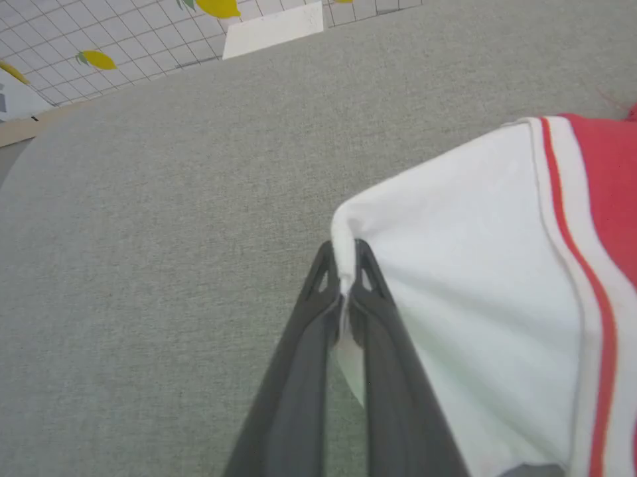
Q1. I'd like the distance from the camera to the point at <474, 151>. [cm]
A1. It's 15.6 cm away.

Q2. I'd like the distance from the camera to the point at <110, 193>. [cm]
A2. It's 23.2 cm away.

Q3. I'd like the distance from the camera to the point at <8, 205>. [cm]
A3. It's 28.1 cm away.

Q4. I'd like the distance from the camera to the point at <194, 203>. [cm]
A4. It's 20.0 cm away.

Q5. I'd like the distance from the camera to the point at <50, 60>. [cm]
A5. It's 74.7 cm away.

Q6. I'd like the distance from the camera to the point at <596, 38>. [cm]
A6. It's 17.5 cm away.

